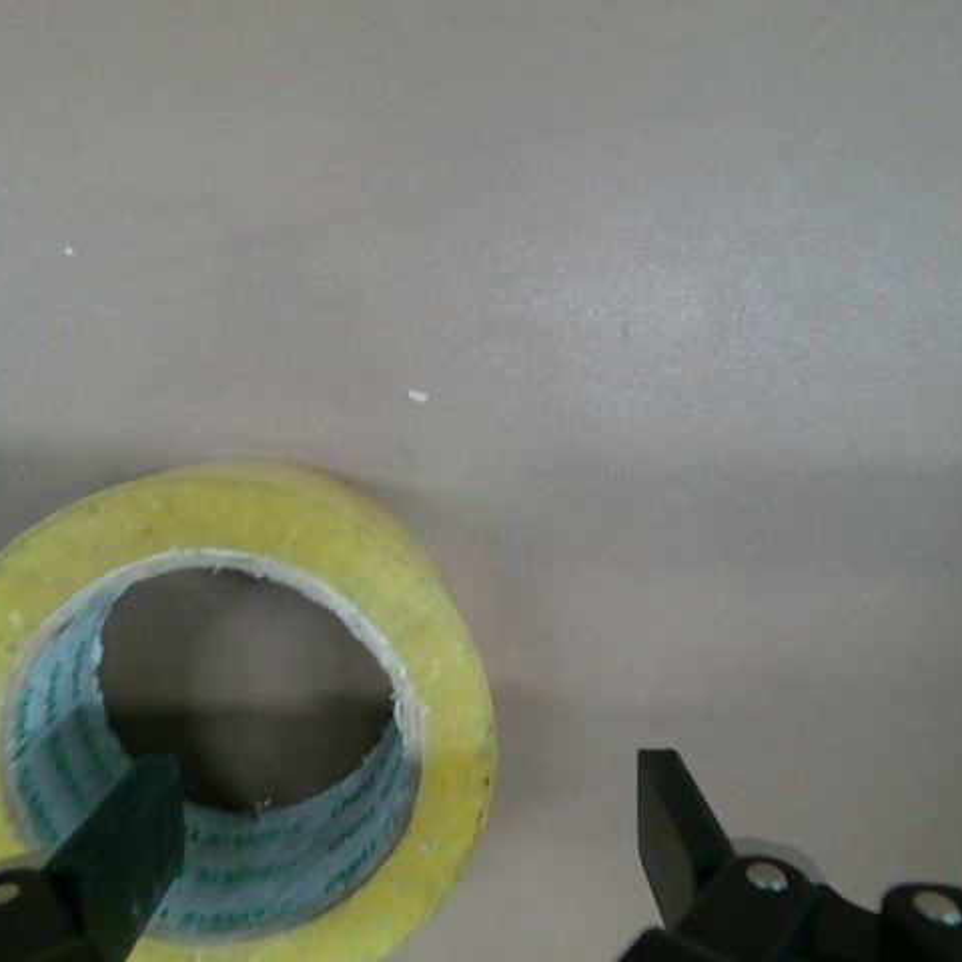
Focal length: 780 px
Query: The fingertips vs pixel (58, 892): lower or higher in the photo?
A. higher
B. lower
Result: A
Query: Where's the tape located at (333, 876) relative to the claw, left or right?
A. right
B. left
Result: B
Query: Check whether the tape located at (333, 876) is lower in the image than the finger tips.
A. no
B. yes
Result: B
